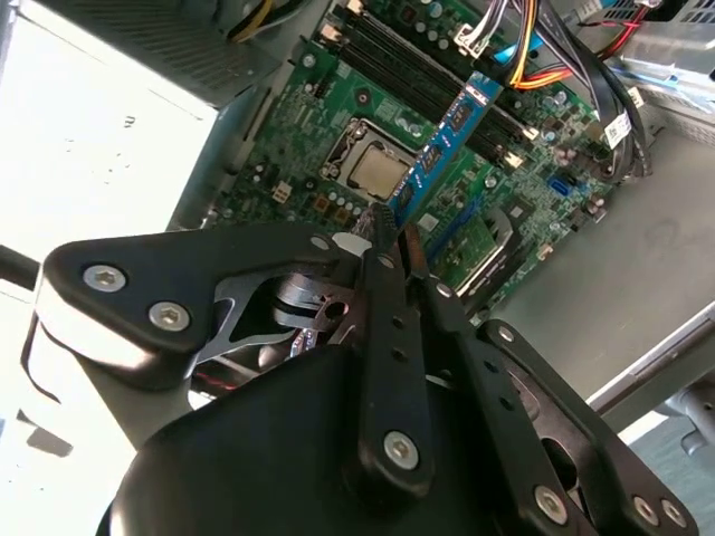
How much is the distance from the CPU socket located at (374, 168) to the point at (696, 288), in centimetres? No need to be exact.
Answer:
21
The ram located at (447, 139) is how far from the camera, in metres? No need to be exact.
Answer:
0.15
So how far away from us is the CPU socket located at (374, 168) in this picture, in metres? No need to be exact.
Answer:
0.33
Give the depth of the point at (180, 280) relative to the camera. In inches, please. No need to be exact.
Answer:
3
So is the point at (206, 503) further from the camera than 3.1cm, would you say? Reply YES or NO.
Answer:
YES
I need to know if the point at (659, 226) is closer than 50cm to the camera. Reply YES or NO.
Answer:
YES
